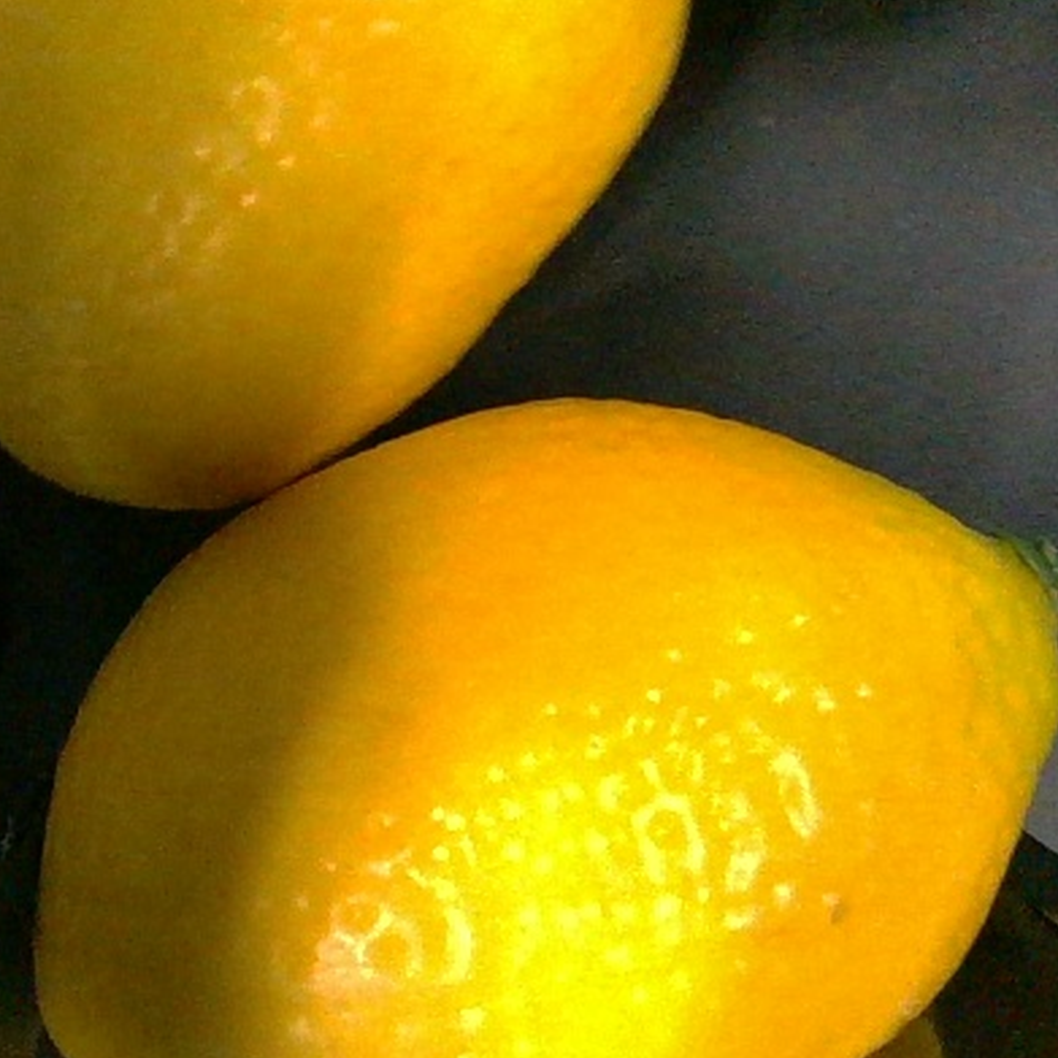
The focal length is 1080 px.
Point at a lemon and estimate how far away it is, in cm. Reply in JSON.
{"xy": [610, 713], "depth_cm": 6.3}
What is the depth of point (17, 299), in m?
0.07
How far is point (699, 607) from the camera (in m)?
0.07
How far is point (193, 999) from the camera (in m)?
0.07
